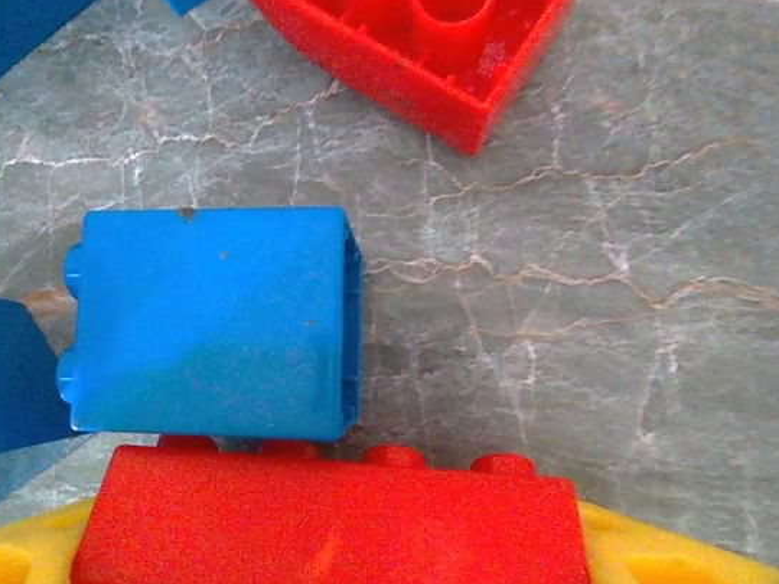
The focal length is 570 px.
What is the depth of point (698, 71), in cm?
10.2
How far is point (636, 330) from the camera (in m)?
0.100
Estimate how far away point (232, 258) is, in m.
0.078
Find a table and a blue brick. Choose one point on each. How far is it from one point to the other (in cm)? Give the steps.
Table: pixel (563, 293), depth ≈ 10.2 cm
Blue brick: pixel (209, 322), depth ≈ 7.7 cm
Offset across the image ≈ 5.9 cm
Depth offset = 10.2 − 7.7 = 2.5 cm
Distance = √(offset across the image² + depth offset²) = √(5.9² + 2.5²) = 6.4 cm
